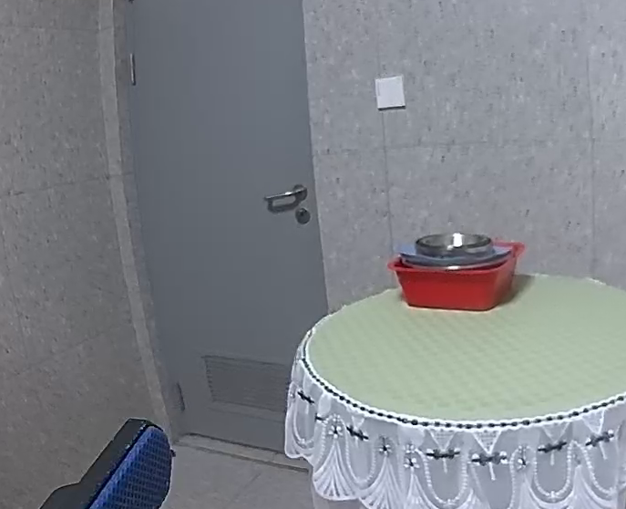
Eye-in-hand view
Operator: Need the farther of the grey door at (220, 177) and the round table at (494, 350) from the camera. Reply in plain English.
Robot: In terms of distance to the camera, between the grey door at (220, 177) and the round table at (494, 350) the larger belongs to the grey door.
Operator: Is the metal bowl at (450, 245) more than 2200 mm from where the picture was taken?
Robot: No
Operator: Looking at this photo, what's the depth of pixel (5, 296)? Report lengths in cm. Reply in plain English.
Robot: Pixel (5, 296) has a depth from the camera of 170.7 cm.
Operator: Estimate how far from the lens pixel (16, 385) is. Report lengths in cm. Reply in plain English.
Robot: The distance between the lens and pixel (16, 385) is 172.3 cm.
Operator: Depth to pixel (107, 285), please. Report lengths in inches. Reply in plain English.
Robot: Pixel (107, 285) appears at a camera distance of 84.1 in.
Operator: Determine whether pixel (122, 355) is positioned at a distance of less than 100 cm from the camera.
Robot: No
